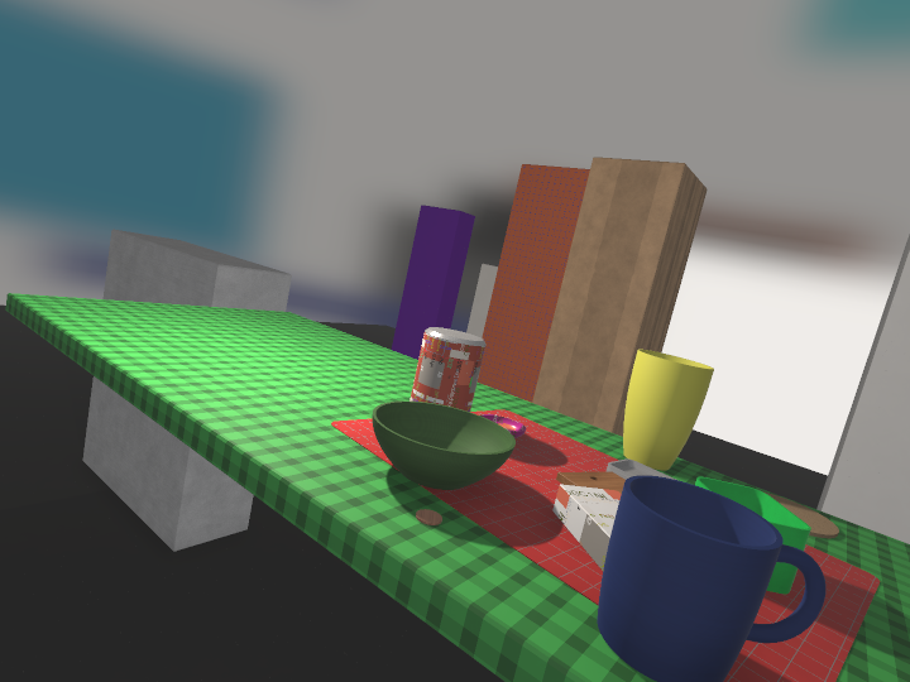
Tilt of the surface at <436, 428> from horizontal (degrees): 56
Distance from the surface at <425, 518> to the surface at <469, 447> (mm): 134
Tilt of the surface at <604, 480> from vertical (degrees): 90
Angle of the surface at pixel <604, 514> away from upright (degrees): 90
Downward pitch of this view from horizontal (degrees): 8
